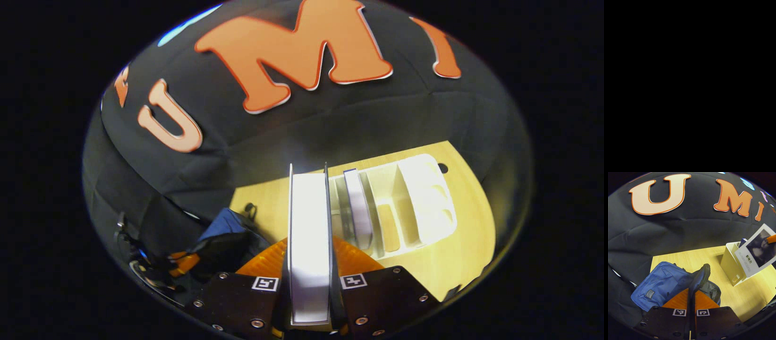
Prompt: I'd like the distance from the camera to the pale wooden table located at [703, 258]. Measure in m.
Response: Approximately 0.595 metres

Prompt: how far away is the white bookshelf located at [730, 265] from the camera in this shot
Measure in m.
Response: Approximately 0.407 metres

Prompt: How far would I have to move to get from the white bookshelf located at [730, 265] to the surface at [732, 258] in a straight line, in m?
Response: Approximately 0.051 metres

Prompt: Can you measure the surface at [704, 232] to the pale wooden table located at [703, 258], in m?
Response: Approximately 0.233 metres

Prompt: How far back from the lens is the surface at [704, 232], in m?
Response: Approximately 0.501 metres

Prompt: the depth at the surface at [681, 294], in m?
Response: Approximately 0.107 metres

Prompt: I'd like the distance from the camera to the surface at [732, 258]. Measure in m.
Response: Approximately 0.385 metres

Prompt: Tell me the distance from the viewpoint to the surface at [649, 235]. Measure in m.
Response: Approximately 0.395 metres

